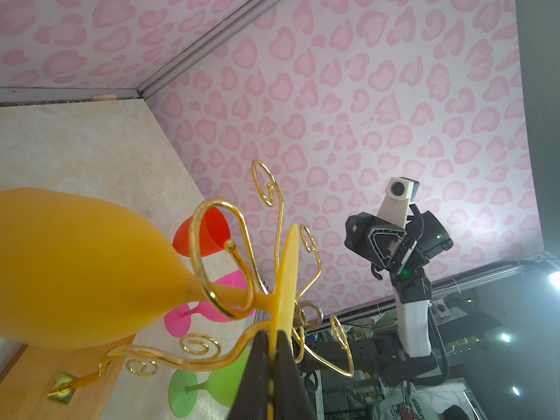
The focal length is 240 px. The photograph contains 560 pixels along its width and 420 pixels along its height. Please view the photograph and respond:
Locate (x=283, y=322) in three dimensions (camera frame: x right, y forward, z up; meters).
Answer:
(0.001, 0.089, -0.040)

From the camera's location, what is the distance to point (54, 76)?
402mm

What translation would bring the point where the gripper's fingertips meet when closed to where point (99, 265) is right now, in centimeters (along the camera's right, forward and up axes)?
(-7.9, 1.1, 2.7)

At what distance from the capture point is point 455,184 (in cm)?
77.4

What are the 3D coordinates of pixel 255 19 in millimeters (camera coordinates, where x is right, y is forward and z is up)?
(-65, 612, 466)

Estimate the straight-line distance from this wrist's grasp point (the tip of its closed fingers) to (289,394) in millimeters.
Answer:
33

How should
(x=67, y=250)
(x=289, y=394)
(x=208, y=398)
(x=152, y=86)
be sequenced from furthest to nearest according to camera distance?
(x=152, y=86) → (x=208, y=398) → (x=67, y=250) → (x=289, y=394)

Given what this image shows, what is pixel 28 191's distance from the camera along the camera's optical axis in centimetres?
12.5

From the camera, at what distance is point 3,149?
309 millimetres

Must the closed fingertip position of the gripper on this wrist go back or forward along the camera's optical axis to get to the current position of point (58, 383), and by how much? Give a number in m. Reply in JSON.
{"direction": "forward", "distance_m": 0.170}

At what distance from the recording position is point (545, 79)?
61.0 cm

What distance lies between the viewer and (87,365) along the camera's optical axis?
29.6 cm

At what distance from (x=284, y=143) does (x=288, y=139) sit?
18 mm

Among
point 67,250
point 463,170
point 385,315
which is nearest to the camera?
point 67,250

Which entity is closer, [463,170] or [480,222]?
[463,170]

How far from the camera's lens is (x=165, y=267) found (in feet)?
0.388

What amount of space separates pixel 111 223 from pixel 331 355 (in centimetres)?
63.8

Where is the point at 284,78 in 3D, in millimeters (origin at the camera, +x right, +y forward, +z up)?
(10, 669, 348)

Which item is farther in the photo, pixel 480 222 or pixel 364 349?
pixel 480 222

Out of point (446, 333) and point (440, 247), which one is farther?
point (446, 333)

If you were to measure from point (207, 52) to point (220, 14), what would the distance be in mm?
103

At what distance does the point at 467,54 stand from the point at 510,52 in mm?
103

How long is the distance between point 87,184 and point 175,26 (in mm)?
355

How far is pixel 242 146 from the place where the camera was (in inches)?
29.61

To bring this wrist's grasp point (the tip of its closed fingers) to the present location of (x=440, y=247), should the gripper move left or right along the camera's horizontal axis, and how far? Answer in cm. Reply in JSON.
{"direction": "right", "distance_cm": 30.1}

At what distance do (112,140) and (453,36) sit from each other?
85.7cm

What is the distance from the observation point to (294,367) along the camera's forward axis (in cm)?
7.3
